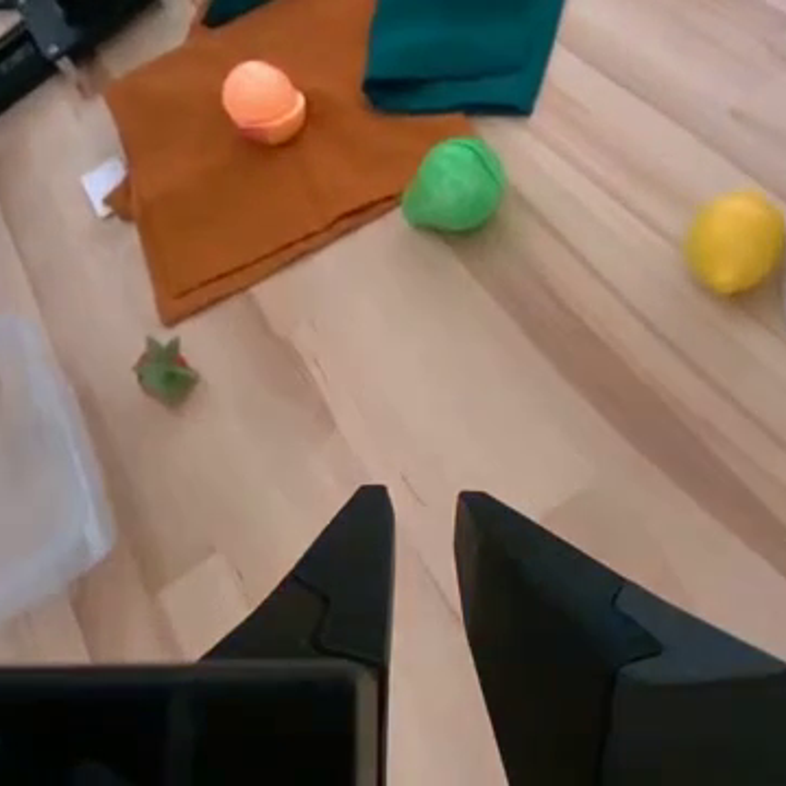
Input: If the orange-brown cloth @ (239, 204) were knocked straight sideways toward the farther of the photo's left and right edges, which edge would it head for, right or left?
Output: right
Input: Would taping a card over the left half of the image leave the yellow fruit @ (736, 236) mostly uncovered?
Output: yes
